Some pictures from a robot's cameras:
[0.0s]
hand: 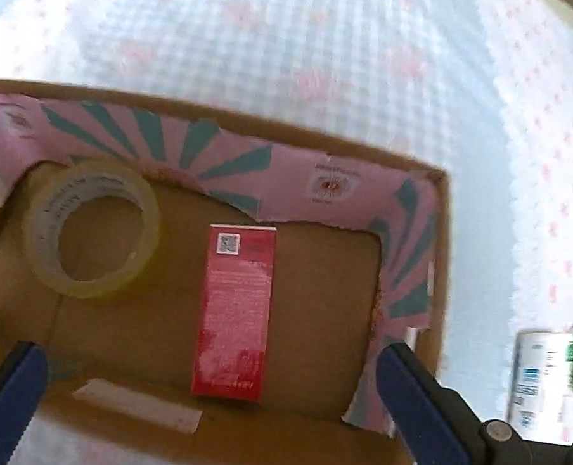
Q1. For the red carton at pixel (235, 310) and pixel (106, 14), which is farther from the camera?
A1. pixel (106, 14)

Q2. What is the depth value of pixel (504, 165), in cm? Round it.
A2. approximately 33cm

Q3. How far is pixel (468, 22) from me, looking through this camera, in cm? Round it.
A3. approximately 39cm

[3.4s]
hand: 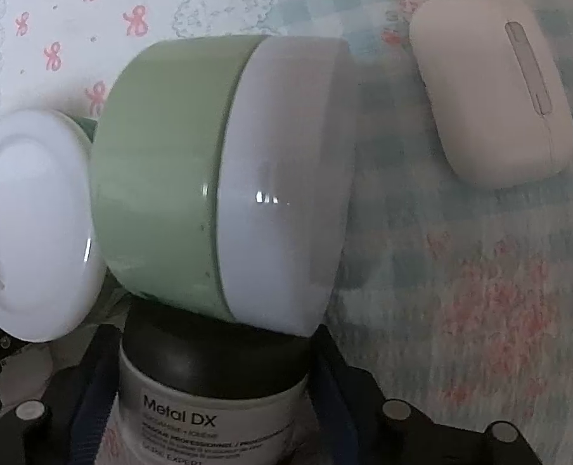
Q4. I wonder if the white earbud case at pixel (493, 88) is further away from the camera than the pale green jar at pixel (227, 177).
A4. yes

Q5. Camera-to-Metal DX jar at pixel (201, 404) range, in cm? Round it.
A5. approximately 8cm

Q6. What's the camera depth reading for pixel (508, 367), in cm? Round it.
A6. approximately 10cm

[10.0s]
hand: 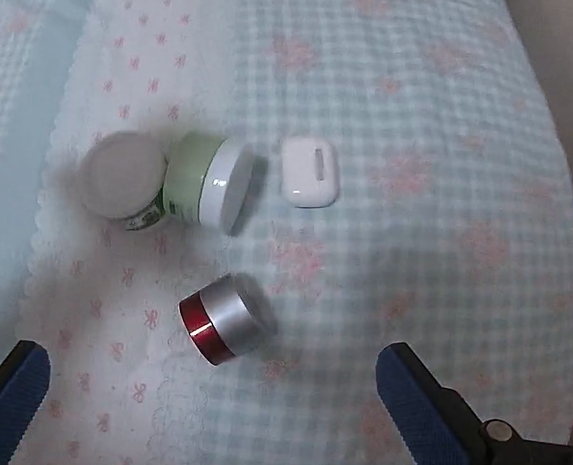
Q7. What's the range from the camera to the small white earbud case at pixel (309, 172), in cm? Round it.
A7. approximately 30cm

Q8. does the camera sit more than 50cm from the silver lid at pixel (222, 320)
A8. no

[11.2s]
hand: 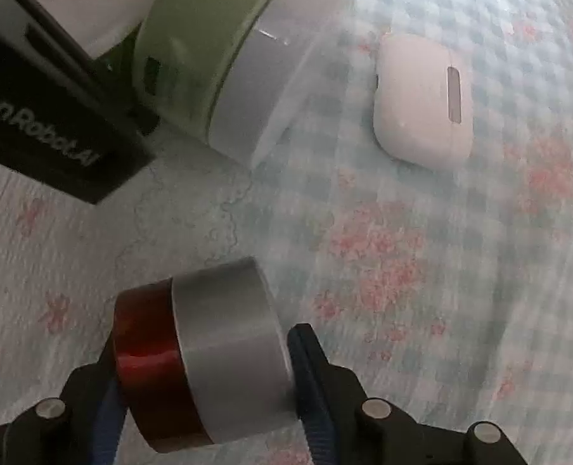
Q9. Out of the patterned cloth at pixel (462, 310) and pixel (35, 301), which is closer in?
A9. pixel (35, 301)

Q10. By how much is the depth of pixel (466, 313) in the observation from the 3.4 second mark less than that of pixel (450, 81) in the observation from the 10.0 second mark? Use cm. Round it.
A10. 24cm

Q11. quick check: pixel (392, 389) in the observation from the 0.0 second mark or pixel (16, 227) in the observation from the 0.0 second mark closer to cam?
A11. pixel (392, 389) in the observation from the 0.0 second mark

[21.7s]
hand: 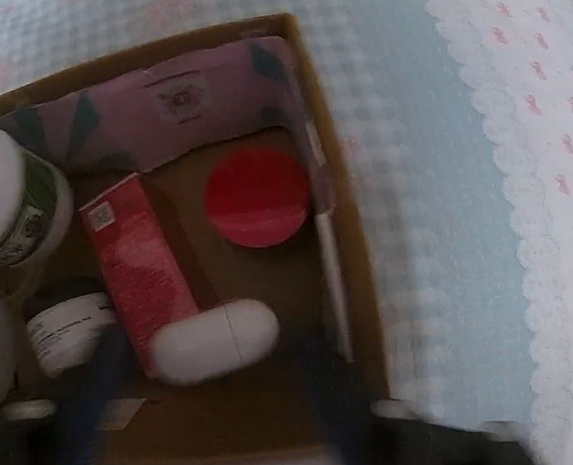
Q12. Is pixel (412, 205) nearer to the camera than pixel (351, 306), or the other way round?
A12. pixel (351, 306)

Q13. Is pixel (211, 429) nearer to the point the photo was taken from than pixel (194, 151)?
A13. yes

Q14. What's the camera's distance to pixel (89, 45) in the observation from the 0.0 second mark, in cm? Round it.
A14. approximately 33cm

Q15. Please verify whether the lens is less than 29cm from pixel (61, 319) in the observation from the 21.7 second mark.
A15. yes

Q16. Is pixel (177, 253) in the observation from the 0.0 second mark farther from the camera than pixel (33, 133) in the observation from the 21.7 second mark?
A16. yes

